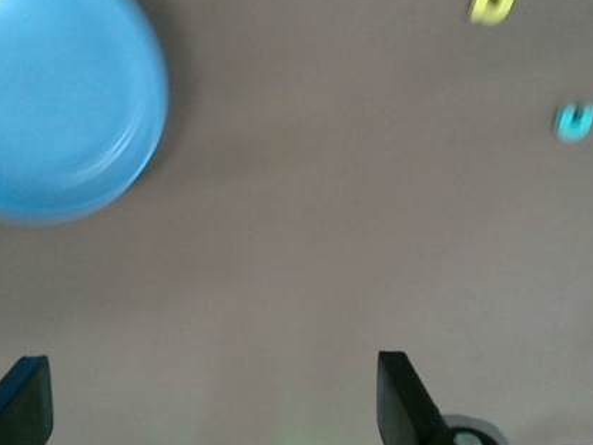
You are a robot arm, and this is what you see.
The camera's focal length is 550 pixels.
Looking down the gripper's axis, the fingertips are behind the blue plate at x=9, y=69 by 222 millimetres.
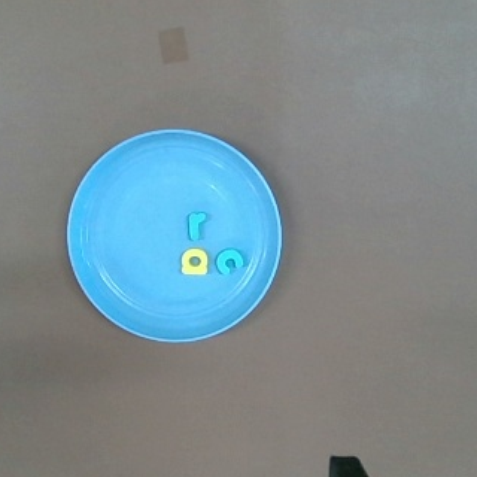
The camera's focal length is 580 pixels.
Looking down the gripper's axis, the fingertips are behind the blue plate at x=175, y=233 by 390 millimetres.
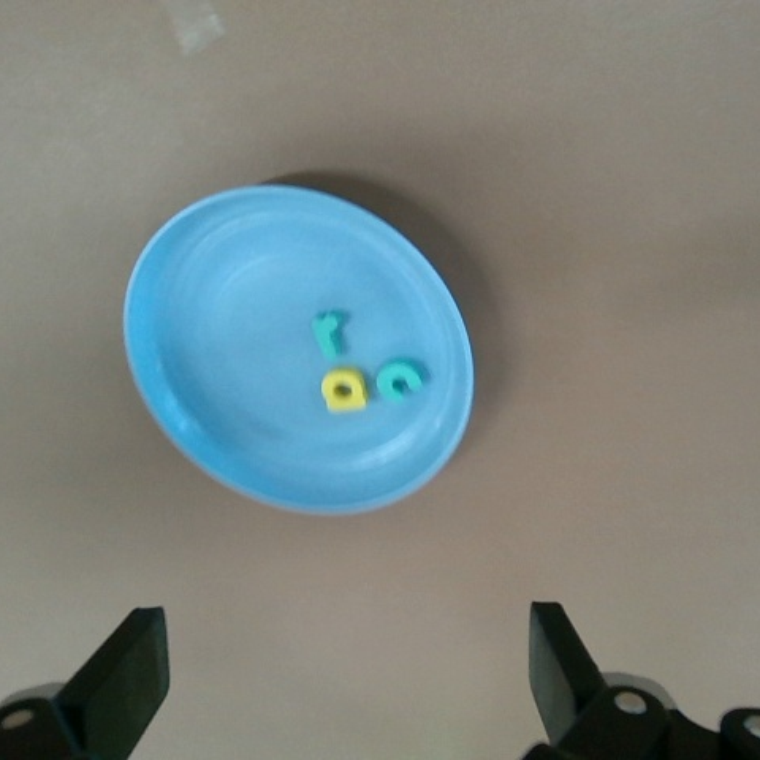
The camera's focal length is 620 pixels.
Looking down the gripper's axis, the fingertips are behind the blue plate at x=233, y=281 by 182 millimetres.
